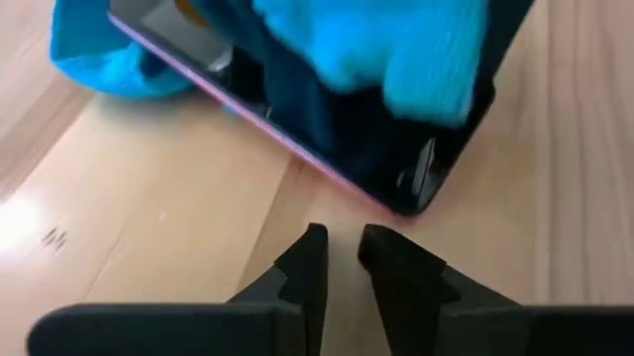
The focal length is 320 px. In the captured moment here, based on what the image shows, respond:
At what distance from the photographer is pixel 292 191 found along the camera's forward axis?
13.1 centimetres

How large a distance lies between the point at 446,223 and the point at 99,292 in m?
0.130

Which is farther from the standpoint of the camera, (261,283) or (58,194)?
(58,194)

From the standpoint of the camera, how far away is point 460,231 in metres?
0.124

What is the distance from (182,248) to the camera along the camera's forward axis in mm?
121

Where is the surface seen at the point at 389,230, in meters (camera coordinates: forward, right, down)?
(0.097, 0.021, 0.015)

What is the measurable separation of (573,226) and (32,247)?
8.29 inches

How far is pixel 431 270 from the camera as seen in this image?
70mm

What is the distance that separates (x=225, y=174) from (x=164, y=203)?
27mm

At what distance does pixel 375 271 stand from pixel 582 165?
116 millimetres

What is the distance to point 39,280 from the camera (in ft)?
0.372

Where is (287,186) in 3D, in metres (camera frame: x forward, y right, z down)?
(0.132, -0.013, 0.002)

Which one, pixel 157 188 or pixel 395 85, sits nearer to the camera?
pixel 395 85

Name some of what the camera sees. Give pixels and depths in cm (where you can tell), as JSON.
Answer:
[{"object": "black phone-like slab", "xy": [376, 157]}, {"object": "cloth", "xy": [385, 44], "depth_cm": 6.9}]

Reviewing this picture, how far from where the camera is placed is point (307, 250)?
0.081 meters

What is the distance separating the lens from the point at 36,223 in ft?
0.406

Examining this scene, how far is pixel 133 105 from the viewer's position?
152 mm
